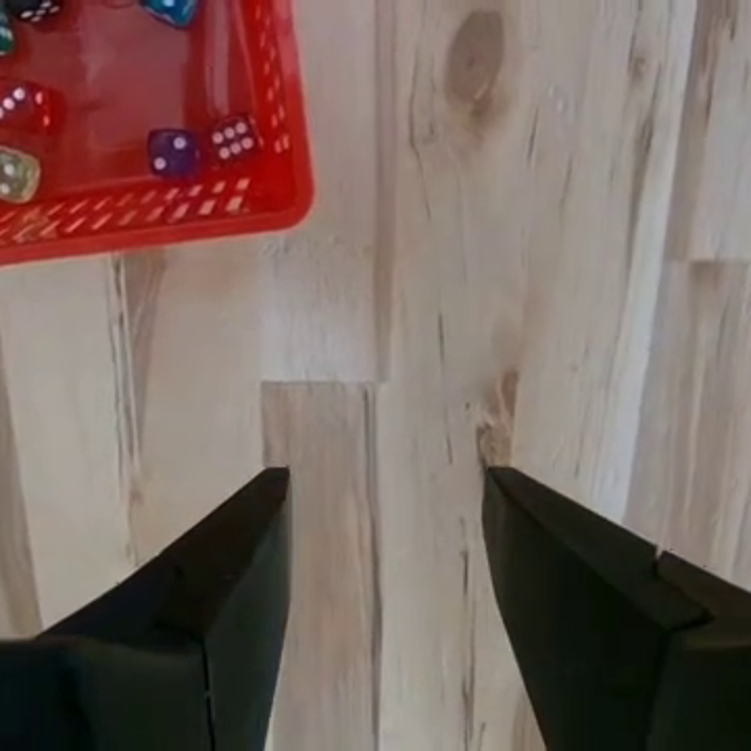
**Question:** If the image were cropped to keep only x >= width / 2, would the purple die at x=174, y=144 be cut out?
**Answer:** Yes

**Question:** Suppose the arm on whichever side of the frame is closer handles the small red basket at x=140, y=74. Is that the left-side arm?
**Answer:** Yes

